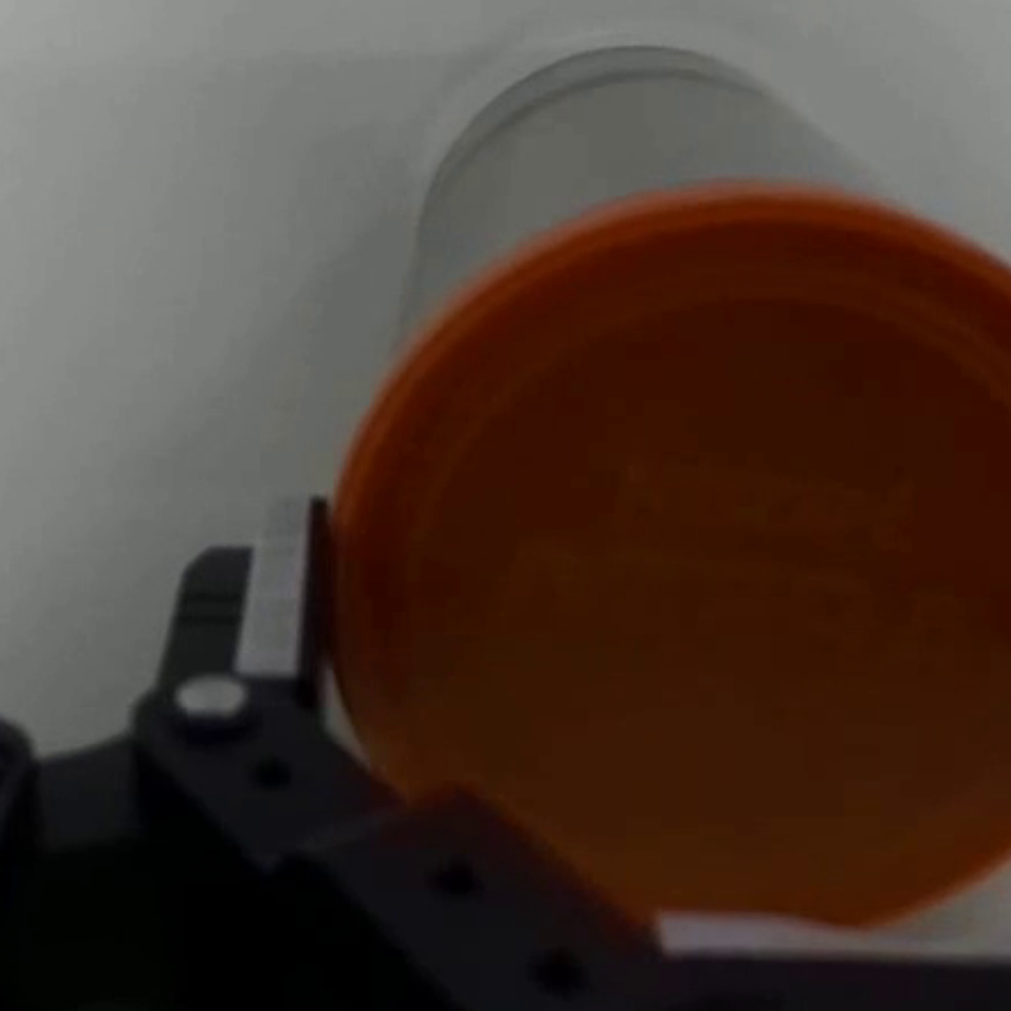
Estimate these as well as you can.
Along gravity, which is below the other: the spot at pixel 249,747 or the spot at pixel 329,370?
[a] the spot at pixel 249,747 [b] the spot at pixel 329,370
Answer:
[b]
